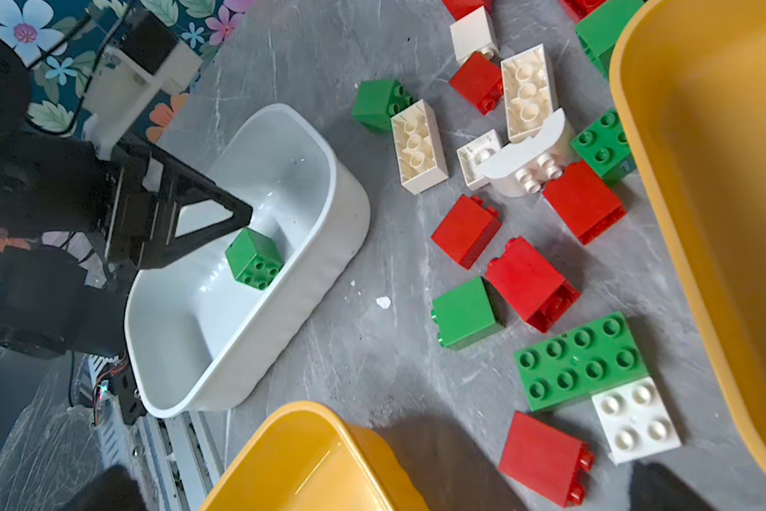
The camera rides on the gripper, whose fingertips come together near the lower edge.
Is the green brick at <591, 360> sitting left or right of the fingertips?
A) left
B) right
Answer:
B
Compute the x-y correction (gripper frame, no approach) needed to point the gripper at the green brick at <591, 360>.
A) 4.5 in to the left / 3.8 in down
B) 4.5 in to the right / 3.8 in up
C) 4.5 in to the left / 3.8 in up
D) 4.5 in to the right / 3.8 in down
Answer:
D
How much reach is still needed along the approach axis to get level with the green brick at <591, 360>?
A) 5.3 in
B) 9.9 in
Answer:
A
